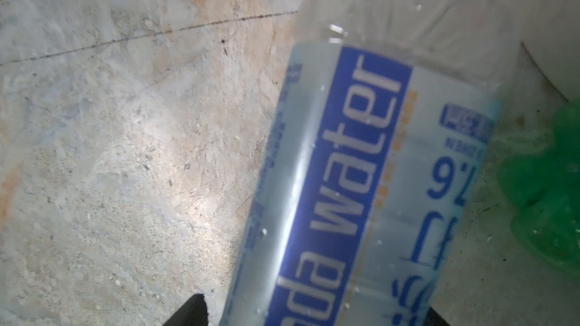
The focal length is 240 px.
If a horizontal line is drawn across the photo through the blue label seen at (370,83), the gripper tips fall below it.
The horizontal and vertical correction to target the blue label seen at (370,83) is 0.015 metres to the right and 0.080 metres up.
